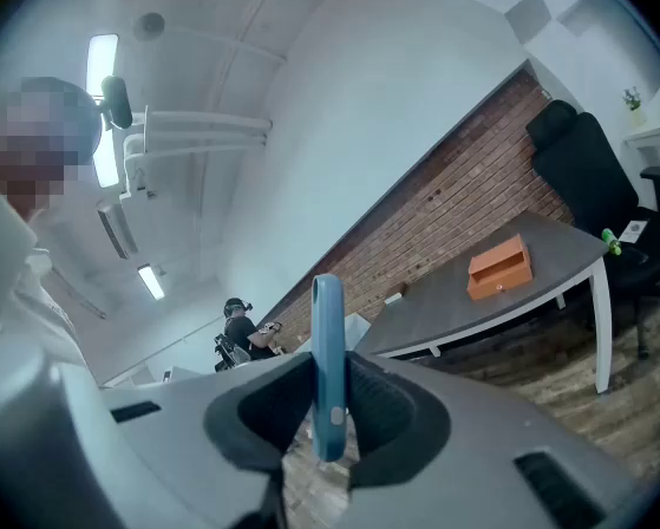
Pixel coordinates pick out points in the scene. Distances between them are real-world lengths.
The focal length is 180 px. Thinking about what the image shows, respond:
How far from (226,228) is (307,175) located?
2.19 metres

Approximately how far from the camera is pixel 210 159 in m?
1.71

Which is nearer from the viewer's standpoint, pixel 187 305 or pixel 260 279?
pixel 260 279

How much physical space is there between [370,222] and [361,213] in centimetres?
16.0

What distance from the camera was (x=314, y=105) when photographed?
1.16 meters

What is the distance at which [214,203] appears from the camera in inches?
91.61

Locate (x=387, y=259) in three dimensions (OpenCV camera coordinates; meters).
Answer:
(0.483, -0.045, 1.443)

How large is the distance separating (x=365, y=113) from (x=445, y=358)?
1.95 metres

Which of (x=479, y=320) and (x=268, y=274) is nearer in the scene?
(x=479, y=320)

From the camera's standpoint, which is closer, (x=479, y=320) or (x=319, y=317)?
(x=319, y=317)

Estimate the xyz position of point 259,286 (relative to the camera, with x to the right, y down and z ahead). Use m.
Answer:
(-1.185, 0.363, 2.843)

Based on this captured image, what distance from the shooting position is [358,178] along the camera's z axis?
121.3 centimetres

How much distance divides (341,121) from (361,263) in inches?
46.76

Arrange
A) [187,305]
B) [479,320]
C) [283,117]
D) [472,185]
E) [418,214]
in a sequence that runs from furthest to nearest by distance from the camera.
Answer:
[187,305]
[283,117]
[418,214]
[472,185]
[479,320]

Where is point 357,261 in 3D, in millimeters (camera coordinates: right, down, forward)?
(254, -28, 1649)

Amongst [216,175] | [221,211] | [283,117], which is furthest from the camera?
[221,211]

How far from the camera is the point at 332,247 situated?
1601 mm

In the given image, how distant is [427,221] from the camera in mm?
1146

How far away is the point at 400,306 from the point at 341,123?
1364mm

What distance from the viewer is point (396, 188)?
119.7 cm

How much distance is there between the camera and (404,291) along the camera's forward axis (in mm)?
1305

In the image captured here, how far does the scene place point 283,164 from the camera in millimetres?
1575

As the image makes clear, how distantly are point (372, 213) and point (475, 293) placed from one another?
1.00 m
